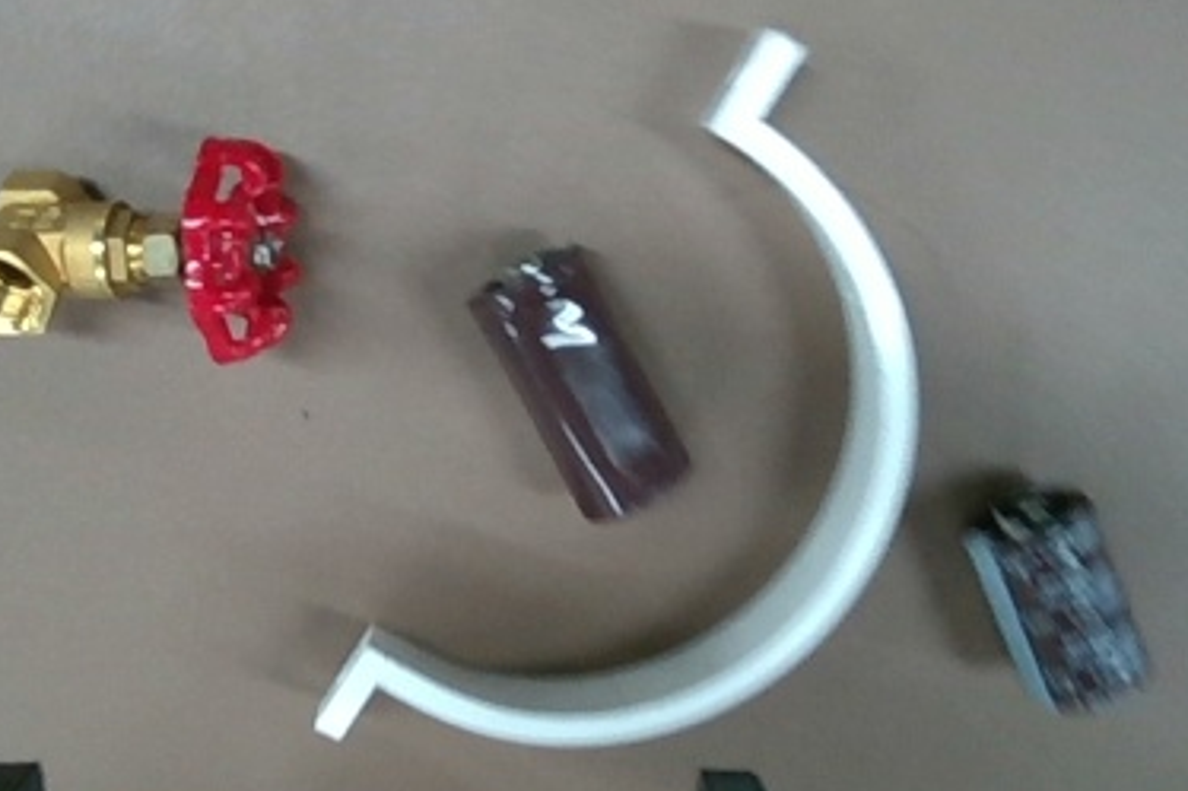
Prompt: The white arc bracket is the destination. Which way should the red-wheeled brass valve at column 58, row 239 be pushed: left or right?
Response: Right.

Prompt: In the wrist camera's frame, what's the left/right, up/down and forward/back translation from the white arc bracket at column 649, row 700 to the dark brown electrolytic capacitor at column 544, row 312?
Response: Left 2.8 centimetres / up 9.4 centimetres / back 2.1 centimetres.

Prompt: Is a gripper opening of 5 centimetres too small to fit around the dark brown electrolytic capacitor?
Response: No.

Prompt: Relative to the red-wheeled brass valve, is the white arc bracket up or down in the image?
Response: Down.

